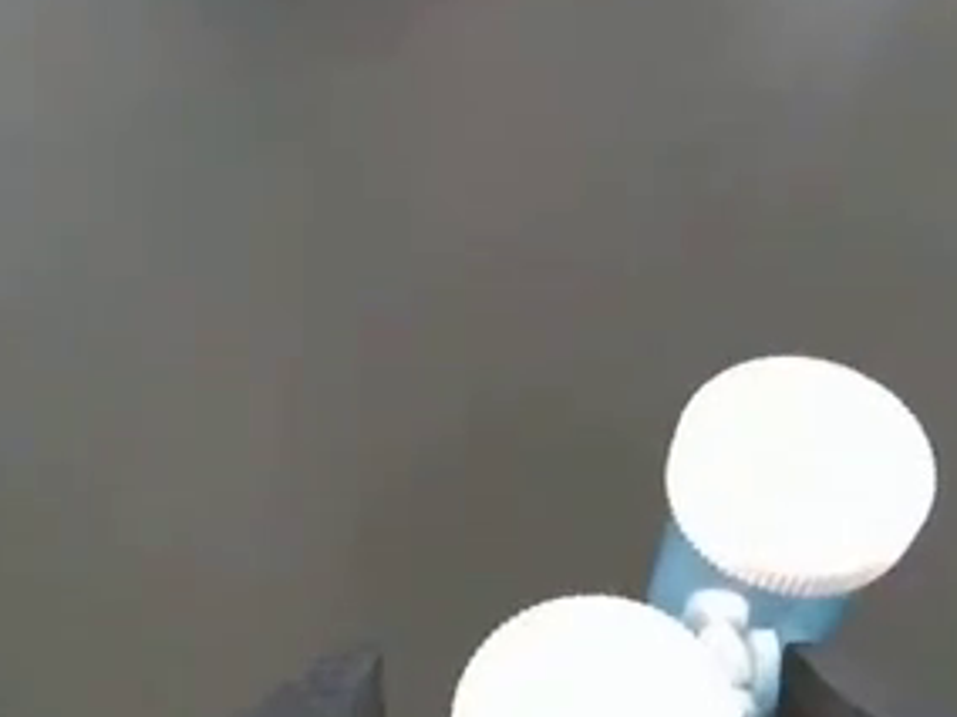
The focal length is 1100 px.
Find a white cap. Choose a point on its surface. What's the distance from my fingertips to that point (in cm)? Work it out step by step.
Where the fingertips would meet: at (575, 707), depth ≈ 11.0 cm
White cap: at (796, 452), depth ≈ 11.3 cm
Ahead = object depth − fingertip depth = 11.3 − 11.0 = 0.3 cm
Right of the fingertips ≈ 2.3 cm
Down from the fingertips ≈ -2.6 cm
Total distance = √(ahead² + right² + down²) = √(0.3² + 2.3² + (-2.6)²) = 3.5 cm
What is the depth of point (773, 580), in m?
0.109
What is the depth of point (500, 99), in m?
0.239
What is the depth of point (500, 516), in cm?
18.6
